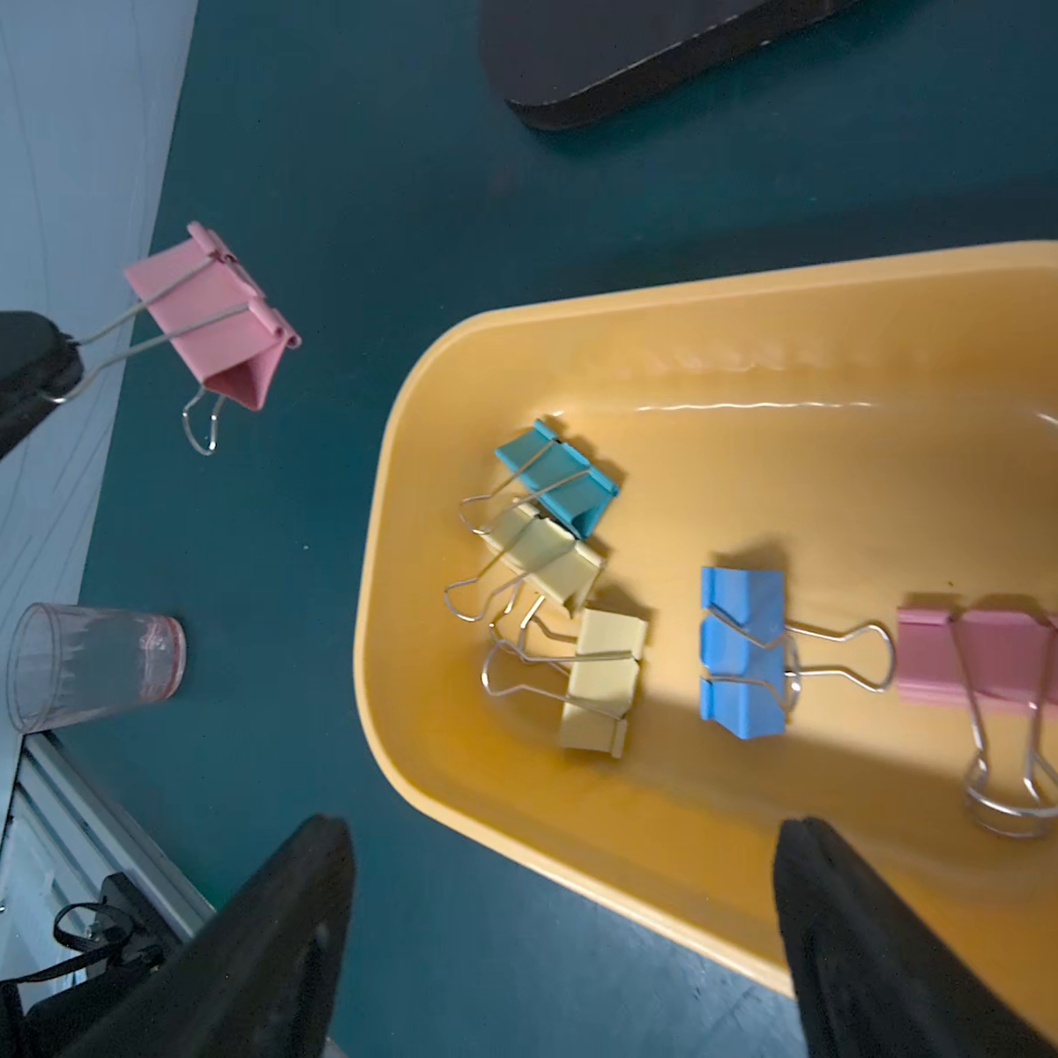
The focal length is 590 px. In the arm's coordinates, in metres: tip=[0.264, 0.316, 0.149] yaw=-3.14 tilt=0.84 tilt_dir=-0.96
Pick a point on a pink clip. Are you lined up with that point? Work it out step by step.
Pink clip: at (1005, 641)
Where the gripper would land if it went straight down: (759, 745)
Gap right in the image ≈ 0.072 m
Gap up in the image ≈ 0.033 m
Image right, in the arm's axes = (cos(yaw), sin(yaw)) = (cos(-3.14), sin(-3.14)) = (-1.000, -0.002)
Image up, in the arm's axes = (-sin(yaw), cos(yaw)) = (0.002, -1.000)
Move = gap right × image right + gap up × image up = 0.072 × (-1.000, -0.002) + 0.033 × (0.002, -1.000) = (-0.072, -0.033) m
Target = tip + move = (0.264, 0.316) + (-0.072, -0.033) = (0.192, 0.283) m
Length of the move = √((-0.072)² + (-0.033)²) = 0.079 m
Lined up (within 0.02 m)? 0.079 ≥ 0.02, so no
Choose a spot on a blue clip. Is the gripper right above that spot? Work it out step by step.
Blue clip: at (559, 475)
Where the gripper would land if it went straight down: (759, 745)
Gap right in the image ≈ -0.072 m
Gap up in the image ≈ 0.097 m
Image right, in the arm's axes = (cos(yaw), sin(yaw)) = (cos(-3.14), sin(-3.14)) = (-1.000, -0.002)
Image up, in the arm's axes = (-sin(yaw), cos(yaw)) = (0.002, -1.000)
Move = gap right × image right + gap up × image up = -0.072 × (-1.000, -0.002) + 0.097 × (0.002, -1.000) = (0.072, -0.097) m
Target = tip + move = (0.264, 0.316) + (0.072, -0.097) = (0.336, 0.219) m
Length of the move = √(0.072² + (-0.097)²) = 0.121 m
Lined up (within 0.02 m)? 0.121 ≥ 0.02, so no
